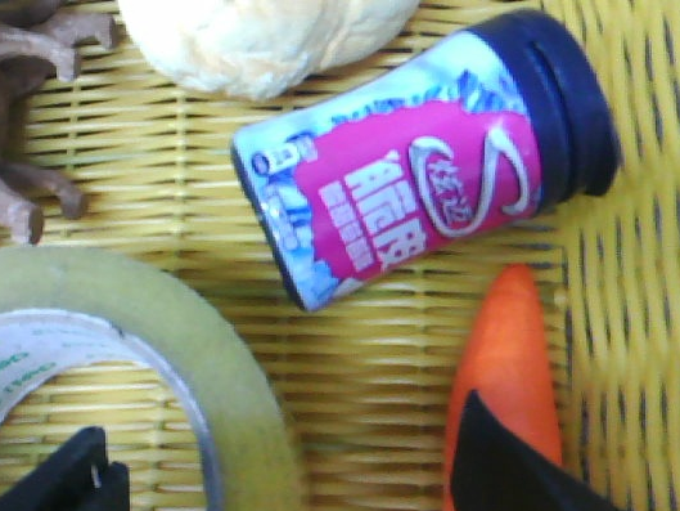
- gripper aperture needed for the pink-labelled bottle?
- The pink-labelled bottle: about 44 mm.
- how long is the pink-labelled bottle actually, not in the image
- close to 80 mm
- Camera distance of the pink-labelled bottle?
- Its depth is about 143 mm.
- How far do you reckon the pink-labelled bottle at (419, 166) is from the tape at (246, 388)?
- I'd say 63 mm.
